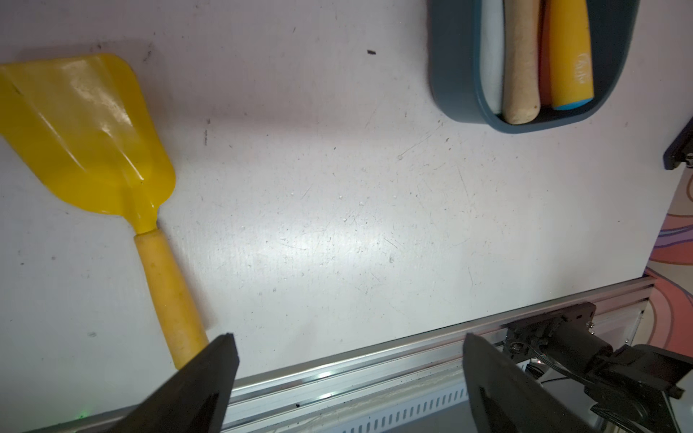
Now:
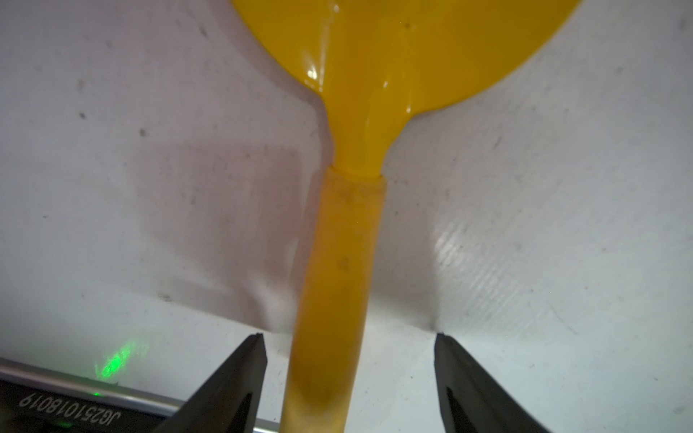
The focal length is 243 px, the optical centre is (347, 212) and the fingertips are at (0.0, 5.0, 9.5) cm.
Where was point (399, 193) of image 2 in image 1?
[178, 231]
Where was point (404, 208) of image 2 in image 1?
[184, 235]
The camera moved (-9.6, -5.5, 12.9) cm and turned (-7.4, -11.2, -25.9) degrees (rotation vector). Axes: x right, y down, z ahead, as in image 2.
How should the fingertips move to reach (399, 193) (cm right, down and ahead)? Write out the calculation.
Match in image 1: (178, 231)
Lens distortion: small
Without the rotation = (178, 231) rotated by (7.4, 11.2, 25.9) degrees = (252, 141)
Disparity in x = 252 - 399 = -147 px
Pixels from centre = 252 - 347 = -95 px
Depth = (focal length · move right - pixels from centre · move ahead) / disparity = (243 · (-9.6) - (-95) · 12.9) / (-147) = (-2332.8 - (-1225.5)) / (-147) = -1107.3 / (-147) = 7.5 cm
Right of the camera = (x - centre x) · depth / focal length = (399 - 347) · 7.5 / 243 = 1.6 cm
Down from the camera = (y - centre y) · depth / focal length = (193 - 212) · 7.5 / 243 = -0.6 cm
Offset = (right, down, depth) - fingertips = (1.6, -0.6, 7.5) - (0.0, 5.0, 9.5) = (1.6, -5.6, -2.0) cm
If I closed now, would that point be between the fingertips? no
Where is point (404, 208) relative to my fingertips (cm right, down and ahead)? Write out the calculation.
Match in image 1: (184, 235)
Lens distortion: small
Without the rotation = (184, 235) rotated by (7.4, 11.2, 25.9) degrees = (255, 147)
Disparity in x = 255 - 404 = -149 px
Pixels from centre = 255 - 347 = -92 px
Depth = (focal length · move right - pixels from centre · move ahead) / disparity = (243 · (-9.6) - (-92) · 12.9) / (-149) = (-2332.8 - (-1186.8)) / (-149) = -1146 / (-149) = 7.7 cm
Right of the camera = (x - centre x) · depth / focal length = (404 - 347) · 7.7 / 243 = 1.8 cm
Down from the camera = (y - centre y) · depth / focal length = (208 - 212) · 7.7 / 243 = -0.1 cm
Offset = (right, down, depth) - fingertips = (1.8, -0.1, 7.7) - (0.0, 5.0, 9.5) = (1.8, -5.1, -1.8) cm
If I closed now, would that point be between the fingertips? no
